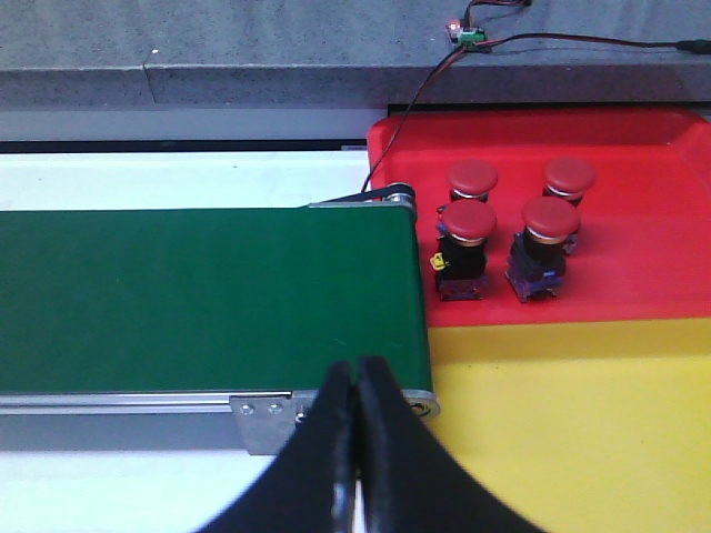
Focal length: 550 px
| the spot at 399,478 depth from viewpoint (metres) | 0.07 |
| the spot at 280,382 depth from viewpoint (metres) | 0.30 |
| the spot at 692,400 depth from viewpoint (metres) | 0.36 |
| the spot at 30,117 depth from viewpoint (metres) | 0.54 |
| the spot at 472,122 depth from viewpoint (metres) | 0.53 |
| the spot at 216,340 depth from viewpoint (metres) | 0.32 |
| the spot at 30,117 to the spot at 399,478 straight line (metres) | 0.59 |
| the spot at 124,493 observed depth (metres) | 0.33 |
